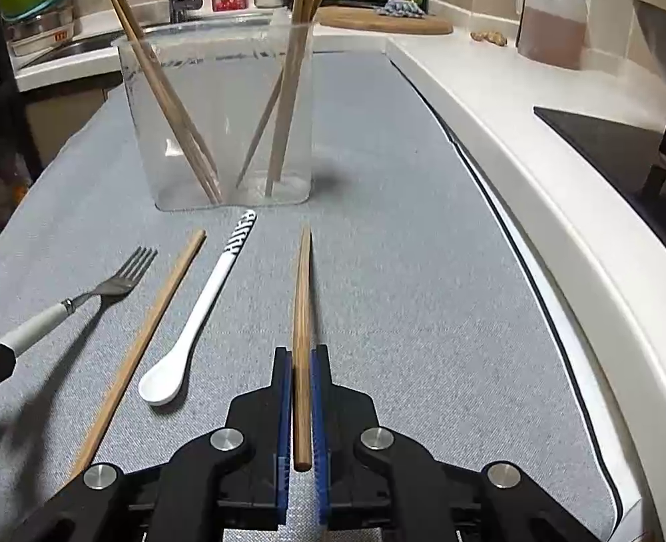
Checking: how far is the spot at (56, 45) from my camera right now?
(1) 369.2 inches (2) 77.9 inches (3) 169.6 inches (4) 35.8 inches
4
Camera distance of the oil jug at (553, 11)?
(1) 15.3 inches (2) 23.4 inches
2
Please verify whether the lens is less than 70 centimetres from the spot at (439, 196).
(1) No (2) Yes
2
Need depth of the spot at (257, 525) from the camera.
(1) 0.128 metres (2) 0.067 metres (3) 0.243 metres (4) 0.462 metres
2
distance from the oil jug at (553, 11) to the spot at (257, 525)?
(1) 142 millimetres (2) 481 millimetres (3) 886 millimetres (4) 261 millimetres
3
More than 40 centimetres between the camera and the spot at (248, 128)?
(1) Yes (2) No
2
